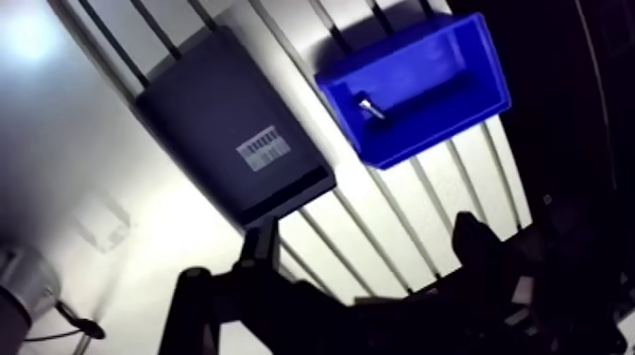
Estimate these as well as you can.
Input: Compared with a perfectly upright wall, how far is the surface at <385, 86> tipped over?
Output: 89°
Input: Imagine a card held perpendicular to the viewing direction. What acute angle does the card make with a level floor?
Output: 29°
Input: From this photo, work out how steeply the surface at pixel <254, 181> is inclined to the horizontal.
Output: 2°
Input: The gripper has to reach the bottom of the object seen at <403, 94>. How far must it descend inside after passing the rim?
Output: 0.067 m
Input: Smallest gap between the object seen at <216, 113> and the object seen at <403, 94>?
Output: 0.036 m
